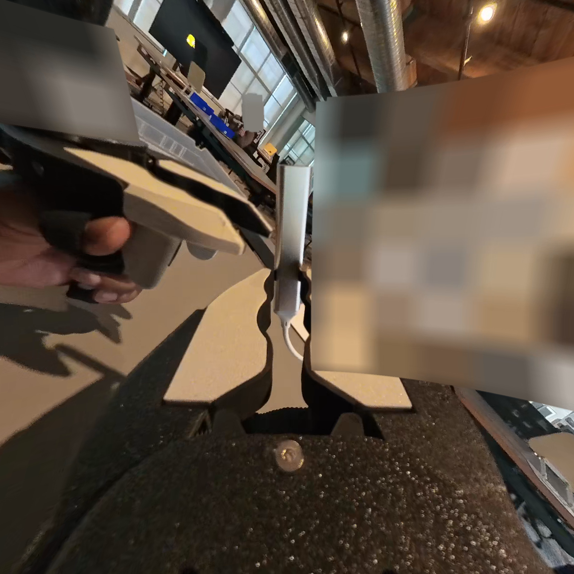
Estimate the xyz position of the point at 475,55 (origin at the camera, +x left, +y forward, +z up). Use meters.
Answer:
(-2.211, 2.829, 2.720)

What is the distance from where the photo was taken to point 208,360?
0.074m

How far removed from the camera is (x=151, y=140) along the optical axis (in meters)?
0.519

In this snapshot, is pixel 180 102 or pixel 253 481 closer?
pixel 253 481

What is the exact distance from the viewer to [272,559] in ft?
0.124

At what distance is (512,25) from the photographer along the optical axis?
8.111 ft

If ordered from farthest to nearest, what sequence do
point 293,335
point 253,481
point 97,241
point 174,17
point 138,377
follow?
point 174,17 → point 293,335 → point 97,241 → point 138,377 → point 253,481

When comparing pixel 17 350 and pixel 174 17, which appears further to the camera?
pixel 174 17

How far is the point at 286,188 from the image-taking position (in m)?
0.116

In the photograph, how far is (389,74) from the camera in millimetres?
3120

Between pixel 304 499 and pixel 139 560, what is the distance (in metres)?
0.027

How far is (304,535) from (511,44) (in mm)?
4442

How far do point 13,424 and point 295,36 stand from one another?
6.973 metres

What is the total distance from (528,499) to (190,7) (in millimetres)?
7451

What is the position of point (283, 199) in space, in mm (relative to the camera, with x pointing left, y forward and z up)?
(2, 119, 43)

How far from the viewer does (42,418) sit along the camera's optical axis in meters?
0.155

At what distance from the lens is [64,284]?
173mm
